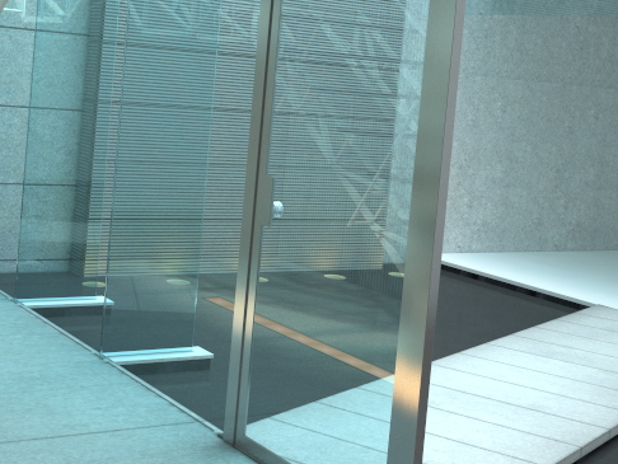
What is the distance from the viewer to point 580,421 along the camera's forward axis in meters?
3.96

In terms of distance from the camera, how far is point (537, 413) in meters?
4.00

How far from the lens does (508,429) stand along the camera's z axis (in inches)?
149

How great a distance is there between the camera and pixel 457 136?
295 inches

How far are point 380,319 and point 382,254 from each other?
0.52ft

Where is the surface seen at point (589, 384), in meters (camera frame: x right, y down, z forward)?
(1.09, 0.59, 4.47)

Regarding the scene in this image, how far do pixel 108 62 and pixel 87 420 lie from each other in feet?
4.52

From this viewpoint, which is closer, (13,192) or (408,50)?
(408,50)

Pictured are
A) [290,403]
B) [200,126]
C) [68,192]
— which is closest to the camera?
[290,403]

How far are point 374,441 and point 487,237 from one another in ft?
16.7

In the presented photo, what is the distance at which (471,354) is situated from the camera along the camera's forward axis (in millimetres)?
4797

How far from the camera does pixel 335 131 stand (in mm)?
2948

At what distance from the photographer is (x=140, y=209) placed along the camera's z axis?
12.9 ft

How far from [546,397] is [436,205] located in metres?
1.85

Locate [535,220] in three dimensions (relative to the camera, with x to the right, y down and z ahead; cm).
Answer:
(161, -8, 802)

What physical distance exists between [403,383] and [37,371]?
1696mm

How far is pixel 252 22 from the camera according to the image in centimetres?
330

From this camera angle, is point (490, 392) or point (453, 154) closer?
point (490, 392)

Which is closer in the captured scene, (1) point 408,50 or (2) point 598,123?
(1) point 408,50

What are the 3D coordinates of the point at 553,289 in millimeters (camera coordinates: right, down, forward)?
(1412, 325, 6580)

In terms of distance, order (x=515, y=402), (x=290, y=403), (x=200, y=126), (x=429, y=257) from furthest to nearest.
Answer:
(x=515, y=402) → (x=200, y=126) → (x=290, y=403) → (x=429, y=257)

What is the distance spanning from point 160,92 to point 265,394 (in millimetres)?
1153

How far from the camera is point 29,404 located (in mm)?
3581
